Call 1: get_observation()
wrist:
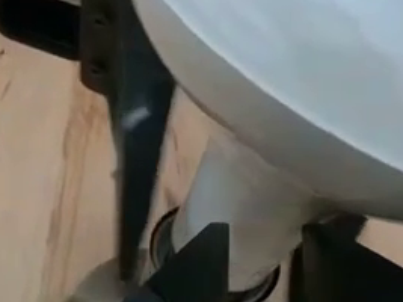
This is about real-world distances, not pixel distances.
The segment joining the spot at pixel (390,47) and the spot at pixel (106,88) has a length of 4.4 in.
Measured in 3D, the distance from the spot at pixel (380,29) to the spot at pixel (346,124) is 0.7 in.
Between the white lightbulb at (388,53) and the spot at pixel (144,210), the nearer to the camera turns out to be the white lightbulb at (388,53).
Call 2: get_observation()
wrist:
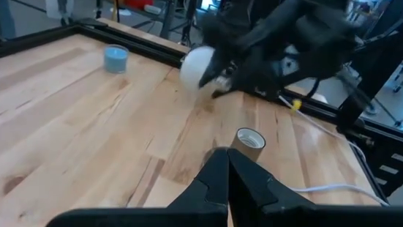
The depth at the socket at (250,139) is 12.1 in.
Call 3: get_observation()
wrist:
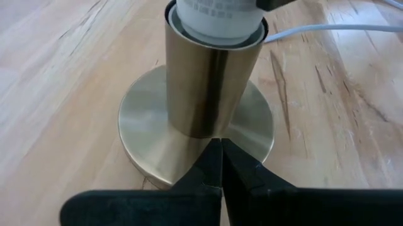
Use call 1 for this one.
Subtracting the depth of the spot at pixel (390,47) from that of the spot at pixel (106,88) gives 3.7 in.
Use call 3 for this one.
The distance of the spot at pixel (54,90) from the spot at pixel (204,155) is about 7.0 in.
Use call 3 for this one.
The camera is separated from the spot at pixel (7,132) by 6.4 in.
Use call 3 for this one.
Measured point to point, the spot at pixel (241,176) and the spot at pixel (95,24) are 10.2 in apart.
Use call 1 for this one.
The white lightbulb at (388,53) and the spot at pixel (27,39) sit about 5.4 in from each other.
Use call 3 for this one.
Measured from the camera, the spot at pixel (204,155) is 3.3 in away.
